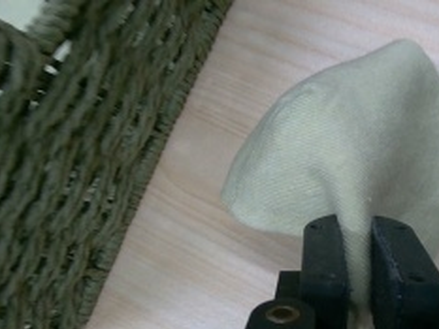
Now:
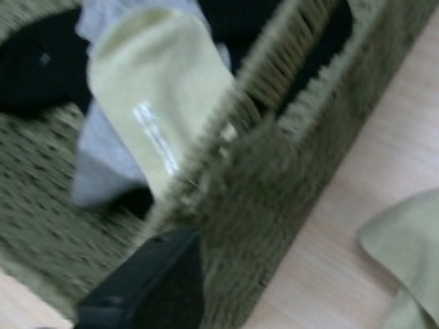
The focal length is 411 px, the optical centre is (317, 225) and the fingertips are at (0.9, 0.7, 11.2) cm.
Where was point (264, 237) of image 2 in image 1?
[58, 204]
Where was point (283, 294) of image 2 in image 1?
[134, 277]
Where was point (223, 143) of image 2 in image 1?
out of view
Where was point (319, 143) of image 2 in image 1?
[120, 44]
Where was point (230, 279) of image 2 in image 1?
[13, 273]
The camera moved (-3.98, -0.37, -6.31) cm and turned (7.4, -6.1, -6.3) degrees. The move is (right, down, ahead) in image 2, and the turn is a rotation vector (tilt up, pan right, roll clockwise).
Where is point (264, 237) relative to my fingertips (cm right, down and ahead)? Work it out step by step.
Same point in image 1: (58, 204)
Lens distortion: small
Without the rotation = (58, 204) rotated by (-7.4, 6.1, 6.3) degrees = (117, 232)
Disparity in x = 117 − 264 = -147 px
Pixels from centre = 117 − 317 = -200 px
Depth = (focal length × move right − pixels from centre × move ahead) ÷ disparity = (411 × (-3.98) − (-200) × (-6.31)) ÷ (-147) = (-1635.78 − 1262) ÷ (-147) = -2897.78 ÷ (-147) = 19.7 cm
Right of the camera = (x − centre x) × depth ÷ focal length = (264 − 317) × 19.7 ÷ 411 = -2.5 cm
Down from the camera = (y − centre y) × depth ÷ focal length = (237 − 225) × 19.7 ÷ 411 = 0.6 cm
Offset = (right, down, depth) − fingertips = (-2.5, 0.6, 19.7) − (0.9, 0.7, 11.2) = (-3.4, -0.1, 8.5) cm
Between the fingers? no
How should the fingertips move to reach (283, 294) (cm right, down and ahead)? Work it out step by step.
Same point in image 1: (134, 277)
Lens distortion: small
Without the rotation = (134, 277) rotated by (-7.4, 6.1, 6.3) degrees = (174, 311)
Disparity in x = 174 − 283 = -109 px
Pixels from centre = 174 − 317 = -143 px
Depth = (focal length × move right − pixels from centre × move ahead) ÷ disparity = (411 × (-3.98) − (-143) × (-6.31)) ÷ (-109) = (-1635.78 − 902.33) ÷ (-109) = -2538.11 ÷ (-109) = 23.3 cm
Right of the camera = (x − centre x) × depth ÷ focal length = (283 − 317) × 23.3 ÷ 411 = -1.9 cm
Down from the camera = (y − centre y) × depth ÷ focal length = (294 − 225) × 23.3 ÷ 411 = 3.9 cm
Offset = (right, down, depth) − fingertips = (-1.9, 3.9, 23.3) − (0.9, 0.7, 11.2) = (-2.8, 3.2, 12.1) cm
Between the fingers? no
